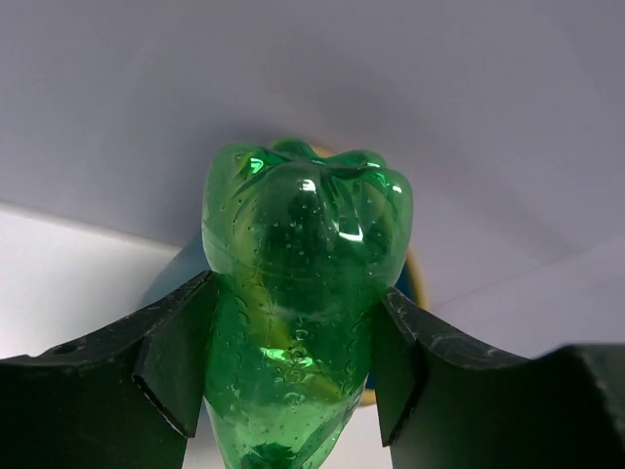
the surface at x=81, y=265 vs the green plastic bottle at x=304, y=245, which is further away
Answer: The surface at x=81, y=265
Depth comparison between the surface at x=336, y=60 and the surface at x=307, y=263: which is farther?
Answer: The surface at x=336, y=60
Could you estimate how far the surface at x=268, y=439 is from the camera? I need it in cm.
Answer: 13.8 cm
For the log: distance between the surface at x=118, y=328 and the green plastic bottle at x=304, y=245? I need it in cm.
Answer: 5.2 cm
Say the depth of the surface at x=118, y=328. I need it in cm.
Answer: 8.9 cm
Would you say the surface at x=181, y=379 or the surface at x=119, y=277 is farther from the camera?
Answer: The surface at x=119, y=277
